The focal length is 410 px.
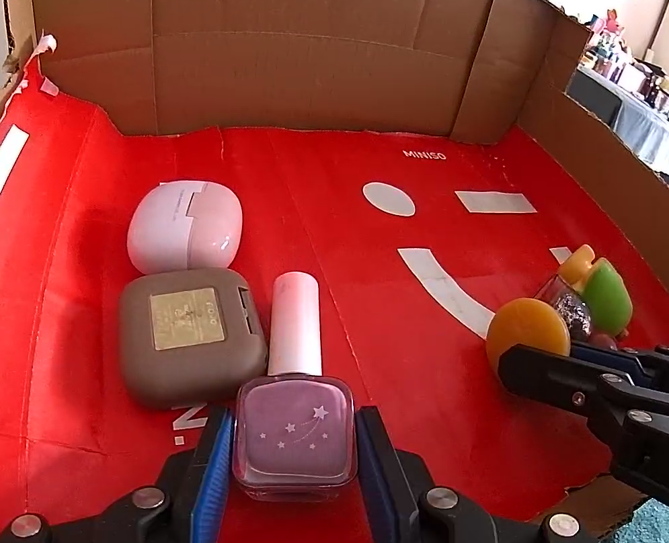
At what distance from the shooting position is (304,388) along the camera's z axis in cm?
11.6

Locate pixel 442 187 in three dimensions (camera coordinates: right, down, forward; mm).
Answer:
(71, -55, 263)

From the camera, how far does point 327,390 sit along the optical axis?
0.116 metres

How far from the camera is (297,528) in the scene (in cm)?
10.3

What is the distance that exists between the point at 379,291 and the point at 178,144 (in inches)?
5.99

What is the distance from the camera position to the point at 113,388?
0.120m

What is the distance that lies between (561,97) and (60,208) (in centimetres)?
33.4

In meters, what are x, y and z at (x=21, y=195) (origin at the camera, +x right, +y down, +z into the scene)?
(-0.129, -0.036, 0.136)

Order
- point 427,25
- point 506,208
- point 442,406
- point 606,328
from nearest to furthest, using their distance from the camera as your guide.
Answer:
point 442,406
point 606,328
point 427,25
point 506,208

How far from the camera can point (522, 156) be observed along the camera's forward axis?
0.307 metres

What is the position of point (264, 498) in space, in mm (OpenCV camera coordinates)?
(-19, 63, 102)

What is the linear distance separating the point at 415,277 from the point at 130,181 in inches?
6.08

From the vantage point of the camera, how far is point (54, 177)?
0.508 ft

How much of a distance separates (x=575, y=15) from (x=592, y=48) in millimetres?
162

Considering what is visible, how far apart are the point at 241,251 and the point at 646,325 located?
242mm

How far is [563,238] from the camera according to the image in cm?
25.8

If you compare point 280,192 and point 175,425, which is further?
point 280,192

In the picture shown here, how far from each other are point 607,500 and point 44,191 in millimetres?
252

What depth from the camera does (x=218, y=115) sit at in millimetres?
244

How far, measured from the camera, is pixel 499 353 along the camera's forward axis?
0.522 feet

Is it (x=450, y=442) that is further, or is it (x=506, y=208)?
(x=506, y=208)

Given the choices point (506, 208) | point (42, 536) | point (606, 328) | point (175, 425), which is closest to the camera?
point (42, 536)
